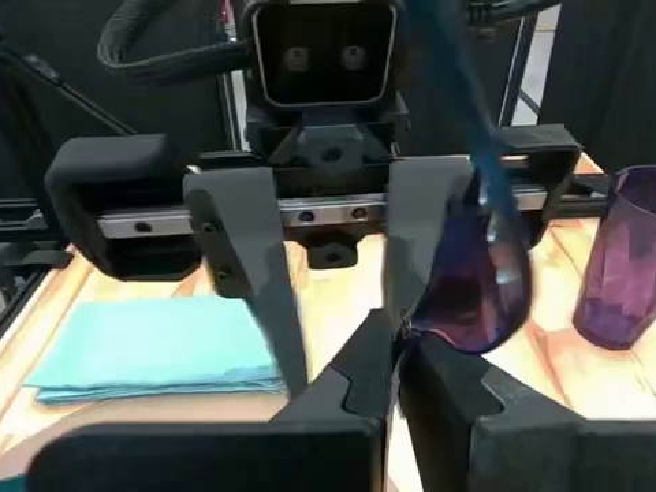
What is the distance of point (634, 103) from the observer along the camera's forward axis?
1253 mm

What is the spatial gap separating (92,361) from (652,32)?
145.8 centimetres

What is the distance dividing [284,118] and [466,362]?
0.404 feet

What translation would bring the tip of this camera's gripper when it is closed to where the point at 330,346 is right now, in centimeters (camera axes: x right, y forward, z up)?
(-1.3, 32.8, -7.9)

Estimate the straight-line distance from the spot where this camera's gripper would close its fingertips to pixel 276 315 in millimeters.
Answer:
37

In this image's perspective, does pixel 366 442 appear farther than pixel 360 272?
No

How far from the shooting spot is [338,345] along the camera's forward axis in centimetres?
43.8

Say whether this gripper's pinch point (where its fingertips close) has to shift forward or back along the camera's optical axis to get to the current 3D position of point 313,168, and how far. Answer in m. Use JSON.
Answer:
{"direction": "forward", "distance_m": 0.057}

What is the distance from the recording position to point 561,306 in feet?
1.509

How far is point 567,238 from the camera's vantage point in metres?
0.548

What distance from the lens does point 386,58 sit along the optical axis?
6.01 inches

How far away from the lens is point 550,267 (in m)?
0.509

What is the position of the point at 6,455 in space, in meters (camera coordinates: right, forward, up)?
(-0.260, 0.367, -0.170)

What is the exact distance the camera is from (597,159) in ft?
4.508

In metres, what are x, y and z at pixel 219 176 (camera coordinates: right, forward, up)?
(-0.035, 0.146, 0.022)

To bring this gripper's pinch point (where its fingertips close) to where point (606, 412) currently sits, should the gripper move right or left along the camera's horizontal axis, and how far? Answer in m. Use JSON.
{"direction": "right", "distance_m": 0.222}

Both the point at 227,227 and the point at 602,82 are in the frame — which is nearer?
the point at 227,227

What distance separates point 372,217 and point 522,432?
0.133 m

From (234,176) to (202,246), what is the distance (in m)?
0.032

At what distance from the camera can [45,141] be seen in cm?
52.5

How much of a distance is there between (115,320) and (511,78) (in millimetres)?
1207

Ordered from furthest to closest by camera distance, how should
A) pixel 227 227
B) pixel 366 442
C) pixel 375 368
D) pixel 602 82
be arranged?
1. pixel 602 82
2. pixel 227 227
3. pixel 375 368
4. pixel 366 442

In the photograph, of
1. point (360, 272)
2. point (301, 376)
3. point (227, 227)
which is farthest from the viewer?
point (360, 272)

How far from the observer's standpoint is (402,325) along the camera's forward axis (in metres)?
0.093

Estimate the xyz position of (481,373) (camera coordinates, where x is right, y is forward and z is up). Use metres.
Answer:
(0.025, 0.070, -0.020)

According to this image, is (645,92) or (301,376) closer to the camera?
(301,376)

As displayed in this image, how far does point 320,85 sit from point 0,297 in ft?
6.594
